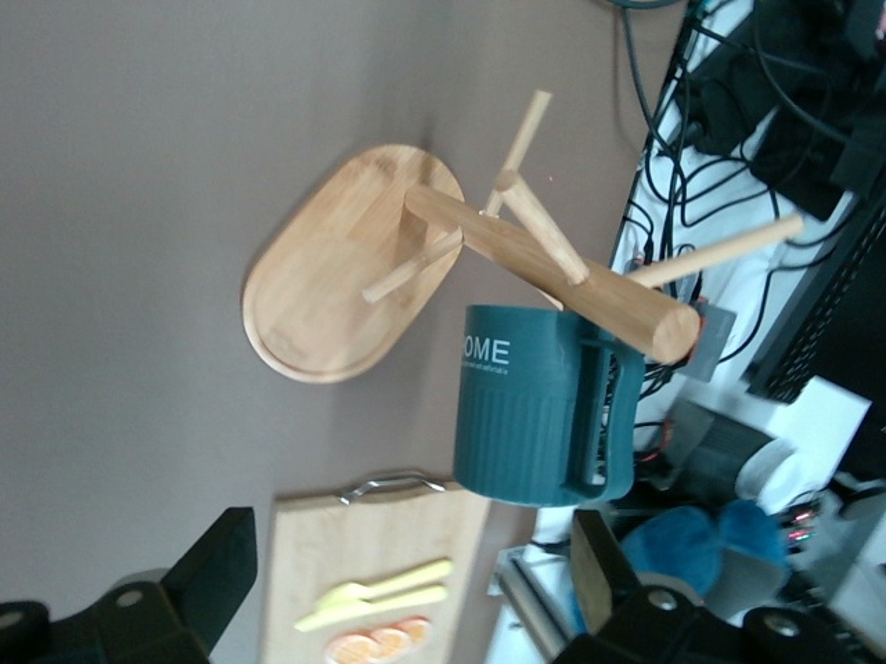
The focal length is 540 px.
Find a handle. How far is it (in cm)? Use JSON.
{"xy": [616, 441], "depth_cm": 25.0}
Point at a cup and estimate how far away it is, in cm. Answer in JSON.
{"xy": [548, 390], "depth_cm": 25.7}
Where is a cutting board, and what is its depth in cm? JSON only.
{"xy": [327, 542], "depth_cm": 54.6}
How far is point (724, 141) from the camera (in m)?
0.53
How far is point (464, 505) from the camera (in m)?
0.60
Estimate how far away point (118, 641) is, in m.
0.09
